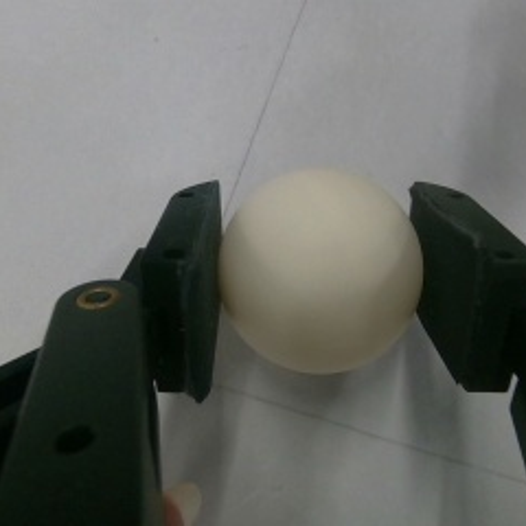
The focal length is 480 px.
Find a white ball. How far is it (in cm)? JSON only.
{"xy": [321, 264], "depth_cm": 7.9}
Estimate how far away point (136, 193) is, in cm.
12.2
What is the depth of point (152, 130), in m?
0.131
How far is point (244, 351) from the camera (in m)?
0.109
